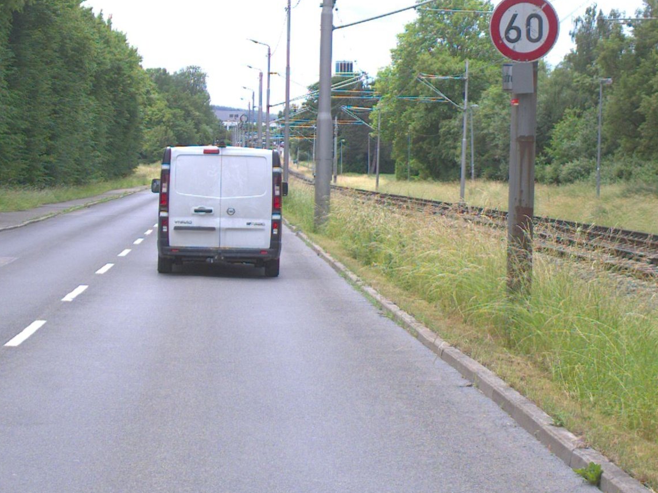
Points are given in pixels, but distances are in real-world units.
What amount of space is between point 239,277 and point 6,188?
42393 millimetres

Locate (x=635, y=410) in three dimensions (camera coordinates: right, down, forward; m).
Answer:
(1.90, 1.01, 12.34)

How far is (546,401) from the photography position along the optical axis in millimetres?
12964

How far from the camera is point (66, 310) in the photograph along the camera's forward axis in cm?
2137

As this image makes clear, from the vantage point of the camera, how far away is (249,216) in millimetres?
28320

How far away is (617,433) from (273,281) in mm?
17544

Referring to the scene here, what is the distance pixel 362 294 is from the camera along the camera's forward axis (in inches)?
1026

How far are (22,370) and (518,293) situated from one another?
411 centimetres

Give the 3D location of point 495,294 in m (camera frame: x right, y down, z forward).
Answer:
(1.56, 0.44, 18.46)

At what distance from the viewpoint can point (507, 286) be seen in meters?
16.1

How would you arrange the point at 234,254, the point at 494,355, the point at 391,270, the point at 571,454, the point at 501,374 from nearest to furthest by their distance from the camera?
1. the point at 571,454
2. the point at 501,374
3. the point at 494,355
4. the point at 234,254
5. the point at 391,270

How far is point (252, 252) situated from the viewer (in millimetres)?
28298

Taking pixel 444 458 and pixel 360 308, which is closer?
pixel 444 458

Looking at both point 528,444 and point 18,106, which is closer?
point 528,444

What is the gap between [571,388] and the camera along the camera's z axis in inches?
542

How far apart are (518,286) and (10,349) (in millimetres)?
4339

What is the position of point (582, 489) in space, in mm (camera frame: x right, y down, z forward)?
(1263, 1205, 9890)

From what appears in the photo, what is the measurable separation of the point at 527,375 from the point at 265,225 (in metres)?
14.4

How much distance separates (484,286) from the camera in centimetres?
1975

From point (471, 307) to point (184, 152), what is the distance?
883 cm

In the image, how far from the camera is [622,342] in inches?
517

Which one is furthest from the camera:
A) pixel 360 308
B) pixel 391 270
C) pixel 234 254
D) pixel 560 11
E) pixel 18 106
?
pixel 18 106

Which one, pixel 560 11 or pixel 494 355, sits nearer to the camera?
pixel 494 355
